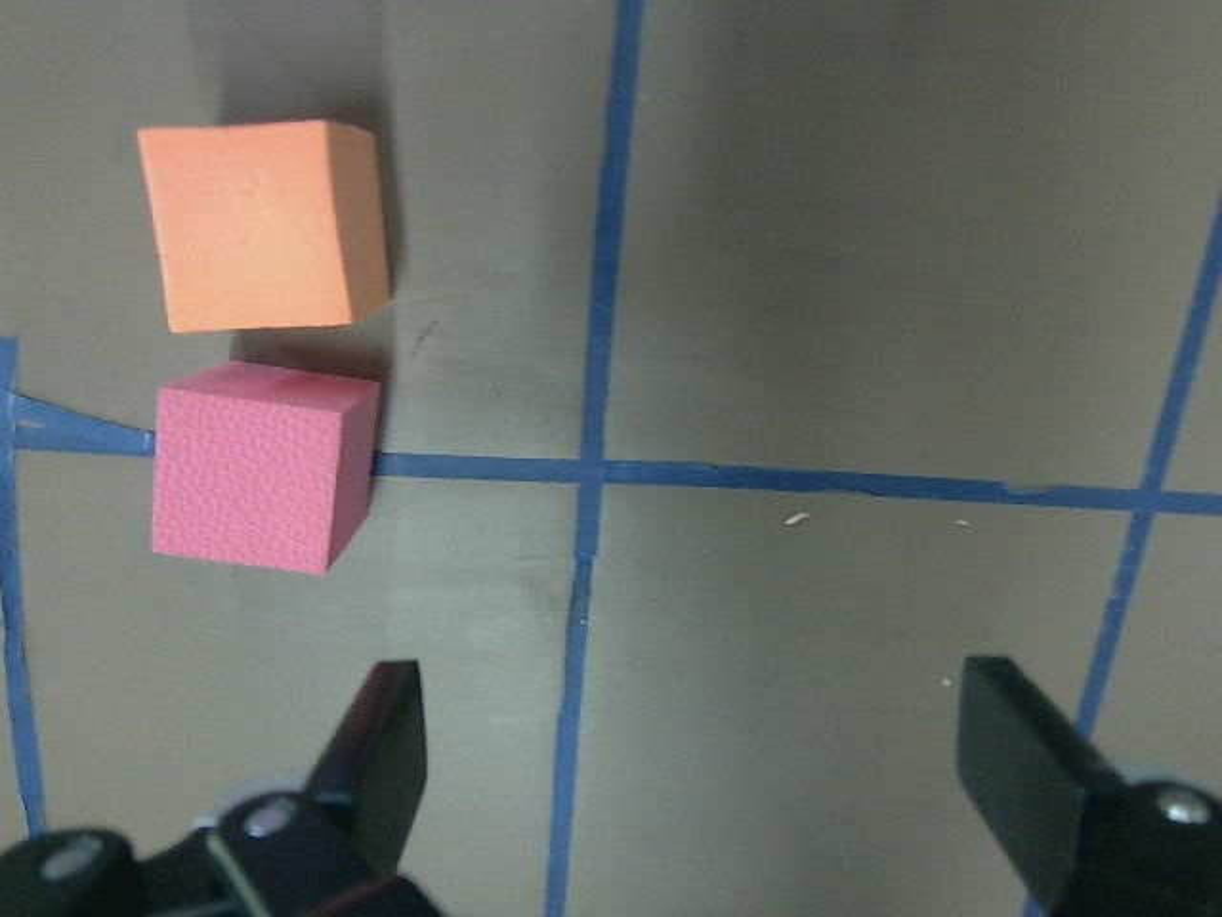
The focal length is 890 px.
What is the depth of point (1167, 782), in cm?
43.3
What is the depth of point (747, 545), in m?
0.384
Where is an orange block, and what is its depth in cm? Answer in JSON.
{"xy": [264, 209], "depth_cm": 27.1}
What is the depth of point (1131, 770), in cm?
42.9
